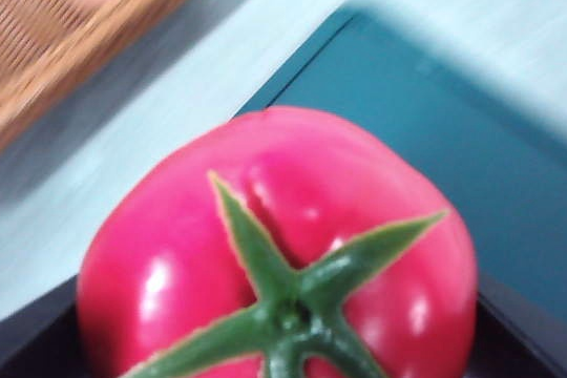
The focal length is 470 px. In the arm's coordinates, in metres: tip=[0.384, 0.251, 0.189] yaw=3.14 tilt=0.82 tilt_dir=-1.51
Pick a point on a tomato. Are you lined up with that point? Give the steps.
Tomato: pixel (279, 254)
Spot straight below the gripper: (281, 261)
Gap right in the picture ≈ 0.001 m
Gap up in the picture ≈ -0.008 m
Picture right, in the arm's axes = (cos(yaw), sin(yaw)) = (cos(3.14), sin(3.14)) = (-1.000, 0.002)
Picture up, in the arm's axes = (-sin(yaw), cos(yaw)) = (-0.002, -1.000)
Move = gap right × picture right + gap up × picture up = 0.001 × (-1.000, 0.002) + (-0.008) × (-0.002, -1.000) = (-0.001, 0.008) m
Target = tip + move = (0.384, 0.251) + (-0.001, 0.008) = (0.383, 0.259) m
Distance to move = √((-0.001)² + 0.008²) = 0.008 m
Lined up (within 0.02 m)? 0.008 < 0.02, so yes
